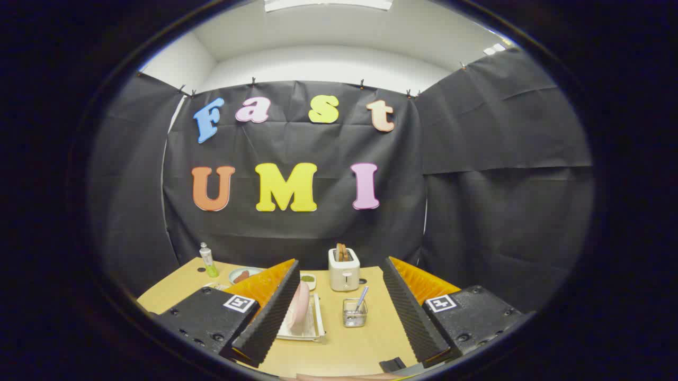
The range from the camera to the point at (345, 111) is 94.2 cm.
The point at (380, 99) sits 97.6 cm from the camera.
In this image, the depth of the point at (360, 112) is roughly 96.2 cm.
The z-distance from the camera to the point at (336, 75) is 90.7 cm.
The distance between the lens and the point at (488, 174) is 56.2 cm.
